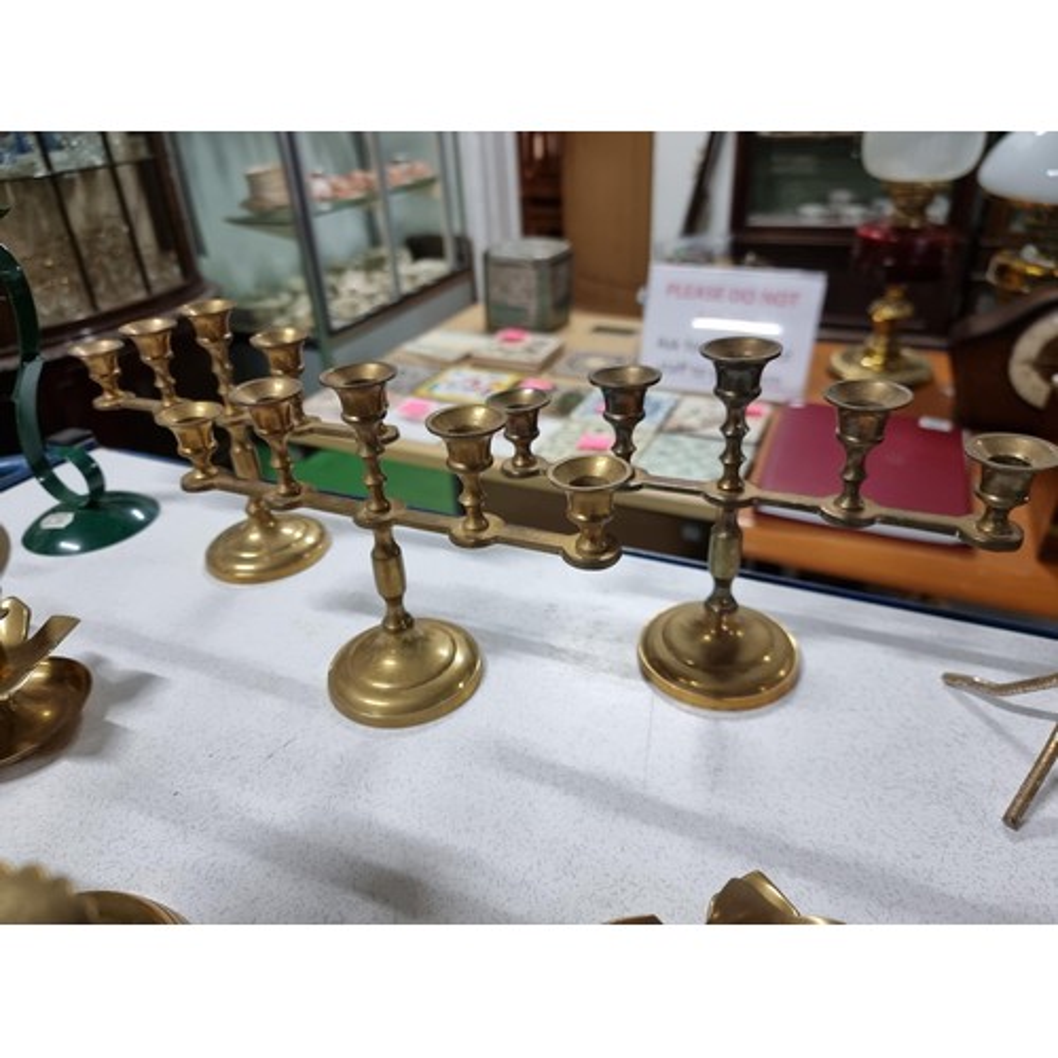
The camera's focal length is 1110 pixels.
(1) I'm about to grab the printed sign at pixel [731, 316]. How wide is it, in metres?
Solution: Approximately 0.21 metres.
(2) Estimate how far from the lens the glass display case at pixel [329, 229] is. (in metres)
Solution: 2.40 metres or so.
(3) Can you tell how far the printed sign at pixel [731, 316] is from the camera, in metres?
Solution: Somewhere near 1.37 metres.
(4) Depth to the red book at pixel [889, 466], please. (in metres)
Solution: It's roughly 1.19 metres from the lens.
